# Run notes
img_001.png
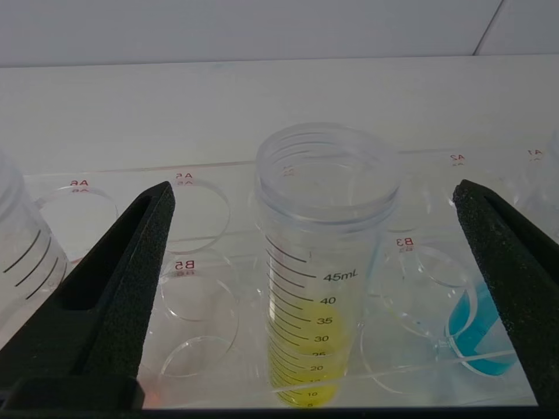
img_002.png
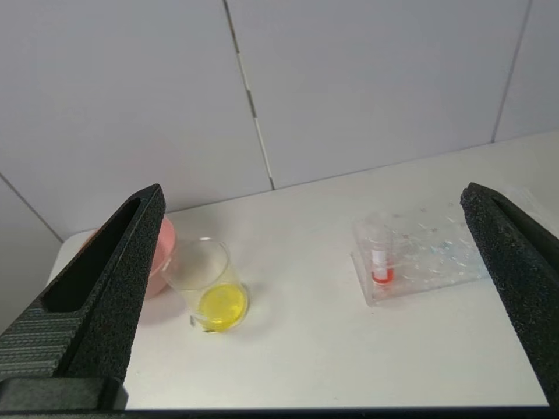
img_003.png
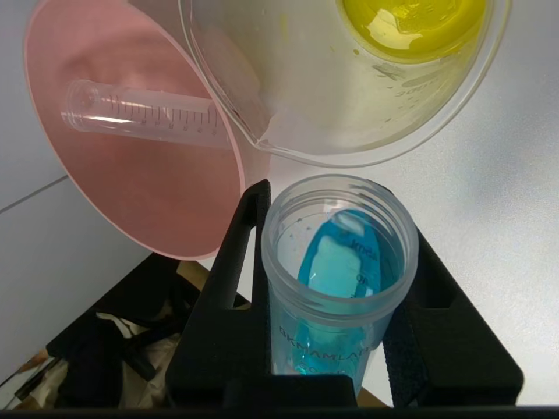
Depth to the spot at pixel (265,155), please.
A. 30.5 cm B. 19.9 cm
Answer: B
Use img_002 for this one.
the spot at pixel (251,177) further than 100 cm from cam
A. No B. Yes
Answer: A
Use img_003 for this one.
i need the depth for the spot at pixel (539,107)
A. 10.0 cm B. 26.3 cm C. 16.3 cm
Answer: C
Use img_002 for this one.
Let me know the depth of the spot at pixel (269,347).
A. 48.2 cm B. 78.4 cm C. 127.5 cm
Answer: A
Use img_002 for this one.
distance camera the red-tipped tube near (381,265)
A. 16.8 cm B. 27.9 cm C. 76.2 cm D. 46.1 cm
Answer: D
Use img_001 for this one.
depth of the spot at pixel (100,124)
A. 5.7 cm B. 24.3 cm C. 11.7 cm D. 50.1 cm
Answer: B
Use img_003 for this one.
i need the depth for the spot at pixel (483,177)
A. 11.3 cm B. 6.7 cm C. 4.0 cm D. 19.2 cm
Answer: D
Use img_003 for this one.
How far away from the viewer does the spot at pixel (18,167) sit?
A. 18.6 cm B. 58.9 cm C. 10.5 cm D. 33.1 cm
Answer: D
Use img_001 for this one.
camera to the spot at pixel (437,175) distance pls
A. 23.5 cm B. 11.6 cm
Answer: A
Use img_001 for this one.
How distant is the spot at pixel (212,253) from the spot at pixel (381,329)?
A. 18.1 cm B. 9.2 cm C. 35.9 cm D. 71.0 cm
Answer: B
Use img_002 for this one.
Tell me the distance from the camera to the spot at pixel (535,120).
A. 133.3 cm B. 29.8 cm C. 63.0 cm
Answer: C
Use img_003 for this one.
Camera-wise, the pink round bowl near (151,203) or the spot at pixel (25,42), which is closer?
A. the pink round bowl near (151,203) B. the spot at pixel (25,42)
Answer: B
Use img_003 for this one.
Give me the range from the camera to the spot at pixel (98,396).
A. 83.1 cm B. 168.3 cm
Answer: A
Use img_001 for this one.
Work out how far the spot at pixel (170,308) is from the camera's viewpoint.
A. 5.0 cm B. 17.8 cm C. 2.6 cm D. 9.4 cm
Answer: B
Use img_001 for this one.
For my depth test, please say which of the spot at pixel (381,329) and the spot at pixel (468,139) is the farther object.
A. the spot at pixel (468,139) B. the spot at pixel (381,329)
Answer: A
